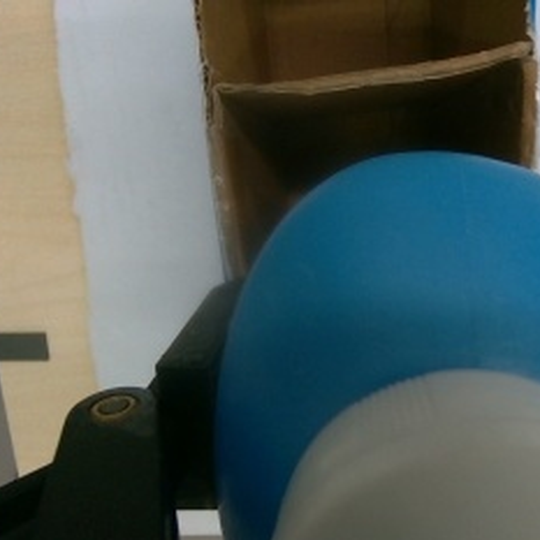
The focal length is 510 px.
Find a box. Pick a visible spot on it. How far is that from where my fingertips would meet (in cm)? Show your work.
Where the fingertips would meet: pixel (388, 311), depth ~ 11.4 cm
Box: pixel (351, 79), depth ~ 15.1 cm
Forward = object depth - fingertip depth = 15.1 - 11.4 = 3.7 cm
Right of the fingertips ~ -0.8 cm
Down from the fingertips ~ -6.7 cm
Distance = sqrt(forward**2 + right**2 + down**2) = sqrt(3.7**2 + (-0.8)**2 + (-6.7)**2) = 7.7 cm
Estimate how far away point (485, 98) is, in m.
0.183
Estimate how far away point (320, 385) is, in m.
0.068
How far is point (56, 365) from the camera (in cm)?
36.2
